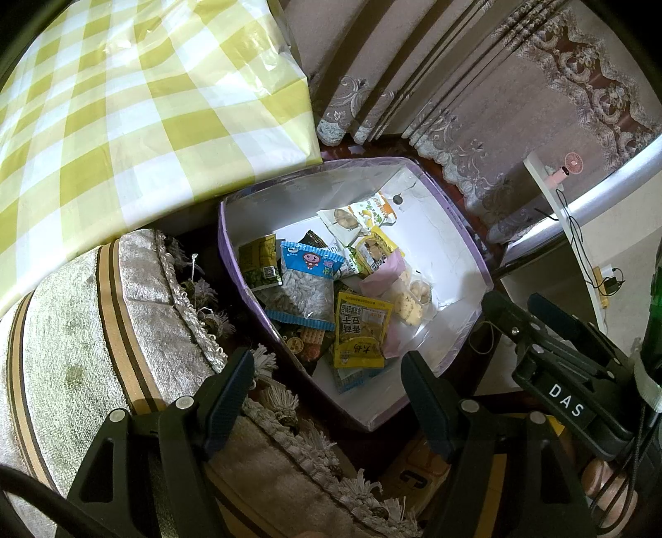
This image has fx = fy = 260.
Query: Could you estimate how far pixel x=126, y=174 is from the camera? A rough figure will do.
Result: 14 centimetres.
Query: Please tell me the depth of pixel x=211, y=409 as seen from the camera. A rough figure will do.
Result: 7 centimetres.
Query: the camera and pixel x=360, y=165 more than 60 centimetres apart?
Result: Nope.
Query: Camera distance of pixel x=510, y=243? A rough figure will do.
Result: 121 centimetres.
